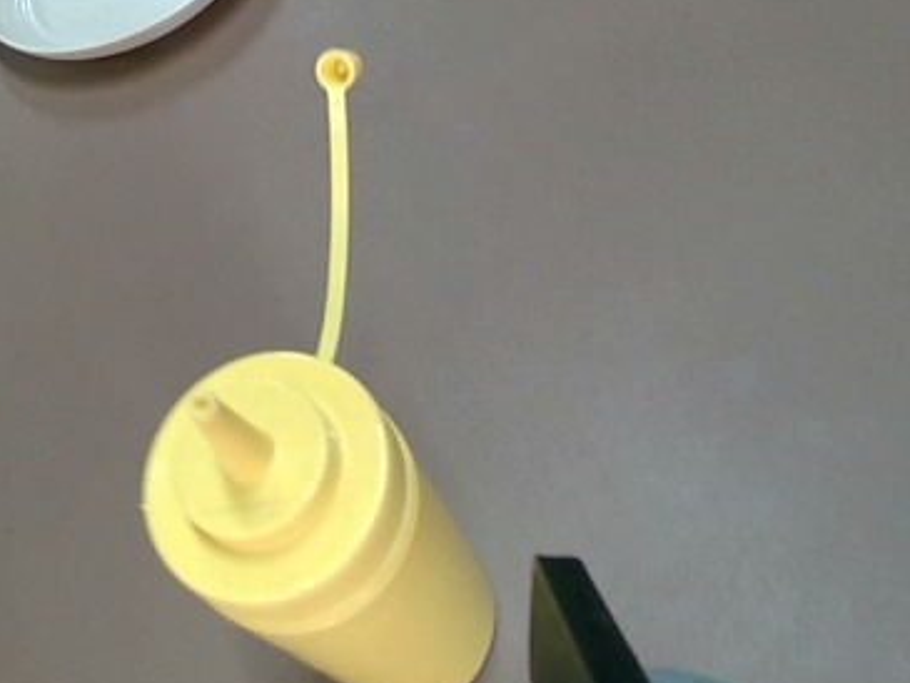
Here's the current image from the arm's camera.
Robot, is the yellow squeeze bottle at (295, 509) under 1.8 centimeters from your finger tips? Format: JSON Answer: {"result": false}
